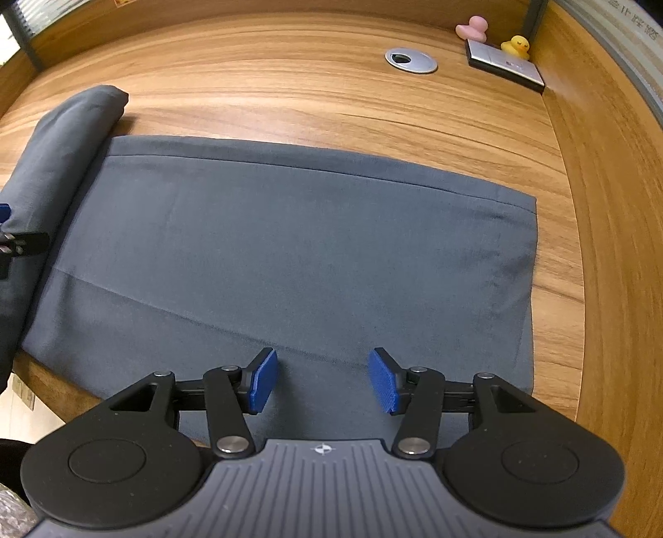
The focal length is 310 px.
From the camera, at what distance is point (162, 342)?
170mm

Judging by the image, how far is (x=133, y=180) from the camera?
0.217 m

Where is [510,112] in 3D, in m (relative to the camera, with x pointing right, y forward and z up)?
(0.186, 0.235, 0.175)

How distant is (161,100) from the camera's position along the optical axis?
0.854ft

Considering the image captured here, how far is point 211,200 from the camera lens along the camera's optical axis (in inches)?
7.96

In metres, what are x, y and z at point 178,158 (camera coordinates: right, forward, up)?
(-0.121, 0.220, 0.105)

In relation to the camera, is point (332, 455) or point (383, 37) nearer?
point (332, 455)

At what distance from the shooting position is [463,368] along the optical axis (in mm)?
156

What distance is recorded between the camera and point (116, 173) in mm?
223

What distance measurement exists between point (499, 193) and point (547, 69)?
0.252 m

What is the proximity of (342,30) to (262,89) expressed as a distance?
0.166 metres

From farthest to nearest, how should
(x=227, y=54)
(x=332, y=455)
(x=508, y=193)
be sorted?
(x=227, y=54), (x=508, y=193), (x=332, y=455)

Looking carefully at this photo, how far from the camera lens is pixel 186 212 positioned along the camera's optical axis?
20.0cm

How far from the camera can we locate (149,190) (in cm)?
21.1

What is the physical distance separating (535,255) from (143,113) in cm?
38.6

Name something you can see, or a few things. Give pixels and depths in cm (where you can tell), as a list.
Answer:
- wooden table (331, 103): 23.6 cm
- metal grommet (411, 61): 26.1 cm
- silver box (505, 66): 24.9 cm
- pink toy (473, 27)
- grey garment (298, 248): 18.5 cm
- yellow duck (517, 46)

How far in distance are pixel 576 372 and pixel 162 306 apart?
0.913 feet

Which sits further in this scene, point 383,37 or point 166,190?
point 383,37
